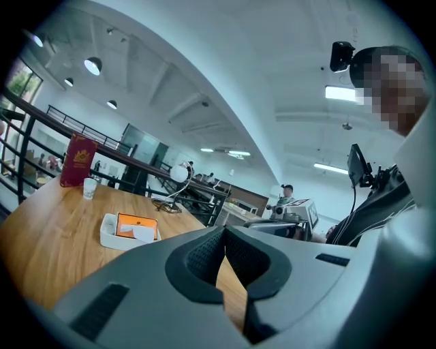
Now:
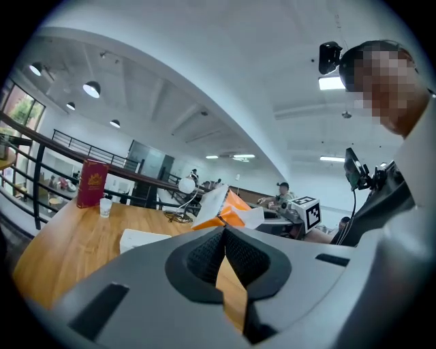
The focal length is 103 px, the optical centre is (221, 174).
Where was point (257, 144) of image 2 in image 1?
[255, 143]
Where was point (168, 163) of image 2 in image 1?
[161, 151]
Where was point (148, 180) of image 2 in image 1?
[140, 164]
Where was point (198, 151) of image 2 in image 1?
[194, 142]
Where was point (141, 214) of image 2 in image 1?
[127, 199]
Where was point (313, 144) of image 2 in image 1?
[309, 150]
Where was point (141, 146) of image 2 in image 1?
[135, 131]
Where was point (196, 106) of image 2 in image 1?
[198, 96]
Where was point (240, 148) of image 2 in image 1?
[237, 145]
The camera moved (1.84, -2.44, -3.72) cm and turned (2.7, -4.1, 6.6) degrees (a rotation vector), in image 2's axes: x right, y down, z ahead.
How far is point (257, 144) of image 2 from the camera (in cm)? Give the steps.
In image 1: (255, 143)
Lens distortion: small
Without the rotation = (255, 143) rotated by (-2.7, 4.1, -6.6) degrees = (259, 143)
Disparity in x = 259 - 257 = 2 px, too small to triangulate
Estimated depth ~ 206.2 cm
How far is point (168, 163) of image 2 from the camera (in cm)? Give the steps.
In image 1: (161, 151)
Lens distortion: too large to triangulate
Estimated depth ~ 589.4 cm
